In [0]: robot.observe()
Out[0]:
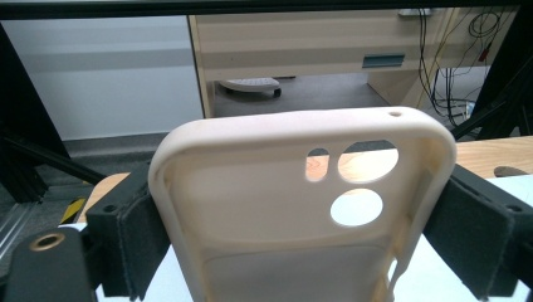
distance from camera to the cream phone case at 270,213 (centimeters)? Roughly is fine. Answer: Around 8 cm
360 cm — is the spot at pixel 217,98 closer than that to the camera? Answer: Yes
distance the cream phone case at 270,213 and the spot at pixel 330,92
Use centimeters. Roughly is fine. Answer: Around 194 cm
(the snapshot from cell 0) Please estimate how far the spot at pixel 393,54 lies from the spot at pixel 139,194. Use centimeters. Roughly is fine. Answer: Around 153 cm
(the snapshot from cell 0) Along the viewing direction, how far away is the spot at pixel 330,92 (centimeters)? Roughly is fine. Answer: Around 192 cm
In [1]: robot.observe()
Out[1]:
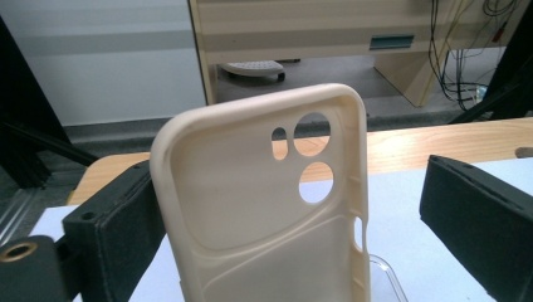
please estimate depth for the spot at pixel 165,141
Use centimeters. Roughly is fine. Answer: Around 7 cm
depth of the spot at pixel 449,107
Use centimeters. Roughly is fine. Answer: Around 158 cm
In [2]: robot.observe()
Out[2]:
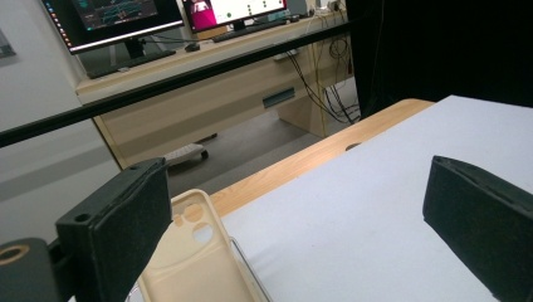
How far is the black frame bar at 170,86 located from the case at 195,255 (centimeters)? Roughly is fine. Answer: Around 87 cm
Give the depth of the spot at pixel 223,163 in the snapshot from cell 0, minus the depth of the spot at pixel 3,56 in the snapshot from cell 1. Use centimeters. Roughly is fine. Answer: -80 cm
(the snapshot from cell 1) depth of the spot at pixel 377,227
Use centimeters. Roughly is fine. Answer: Around 24 cm
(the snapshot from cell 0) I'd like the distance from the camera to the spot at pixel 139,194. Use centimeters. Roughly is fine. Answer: Around 7 cm
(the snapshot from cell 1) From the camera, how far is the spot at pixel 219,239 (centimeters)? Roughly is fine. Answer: Around 9 cm
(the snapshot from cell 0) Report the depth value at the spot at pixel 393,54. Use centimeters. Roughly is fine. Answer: Around 135 cm
